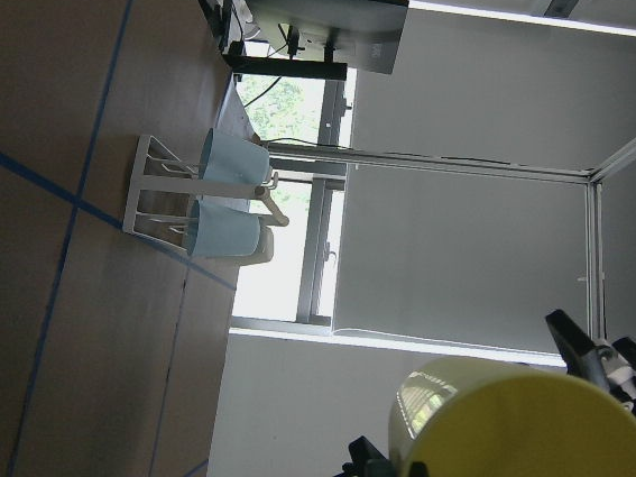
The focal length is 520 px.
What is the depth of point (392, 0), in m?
0.94
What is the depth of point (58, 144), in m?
0.51
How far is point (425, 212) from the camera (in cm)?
257.1
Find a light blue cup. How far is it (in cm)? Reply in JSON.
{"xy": [230, 159], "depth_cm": 69.7}
